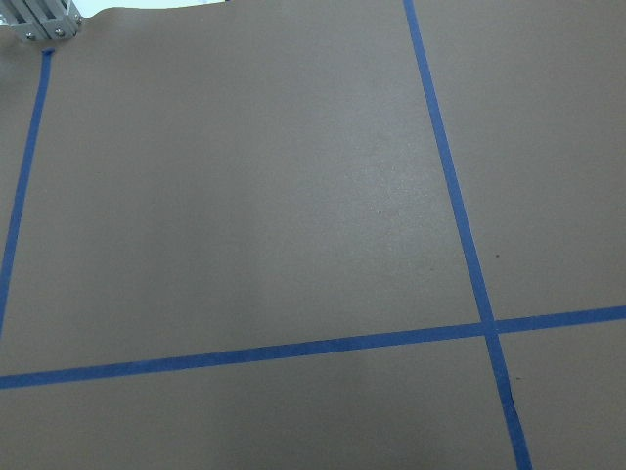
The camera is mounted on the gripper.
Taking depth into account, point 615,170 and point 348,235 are 23.9 centimeters apart.
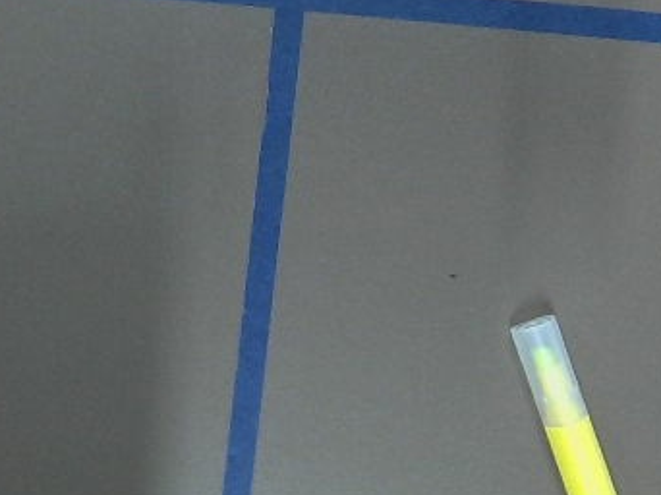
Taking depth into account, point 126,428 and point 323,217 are 10.0 centimeters apart.
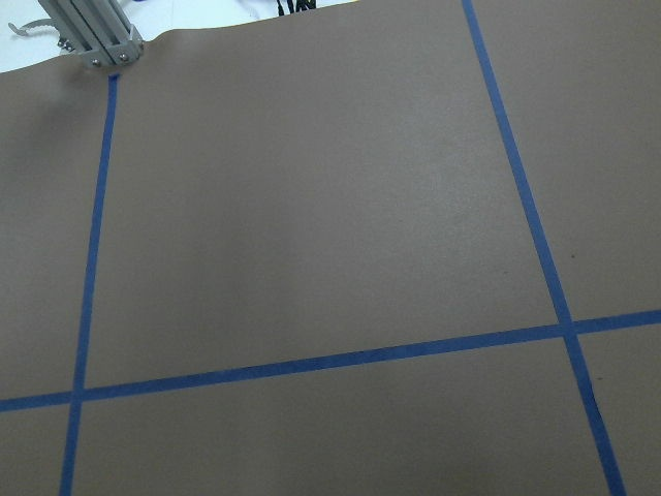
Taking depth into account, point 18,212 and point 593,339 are 54.1 centimeters apart.
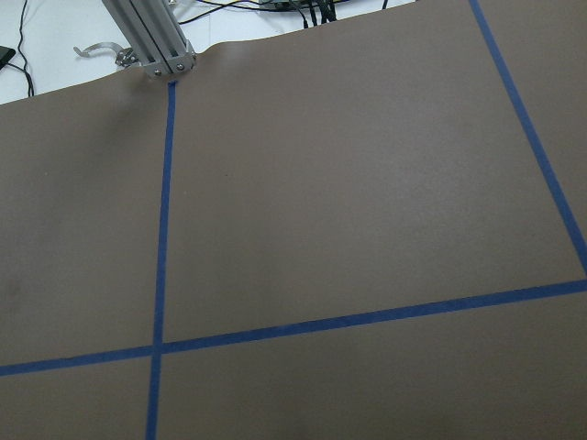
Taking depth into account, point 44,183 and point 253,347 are 36.0 centimeters apart.
